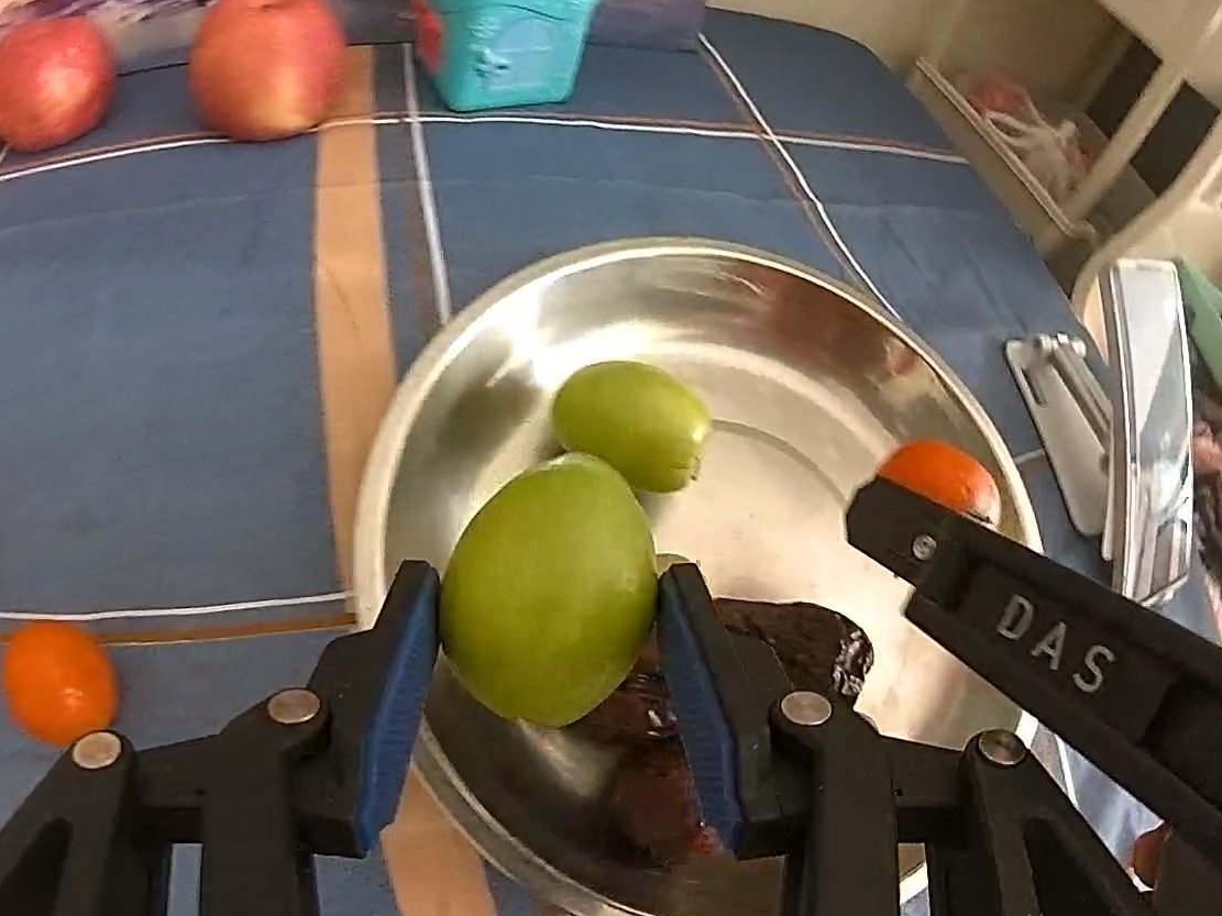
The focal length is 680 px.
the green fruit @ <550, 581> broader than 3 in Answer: no
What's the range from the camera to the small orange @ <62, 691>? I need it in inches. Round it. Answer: about 5 in
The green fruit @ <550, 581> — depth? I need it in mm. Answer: about 102 mm
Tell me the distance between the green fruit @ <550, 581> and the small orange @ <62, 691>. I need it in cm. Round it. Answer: about 14 cm
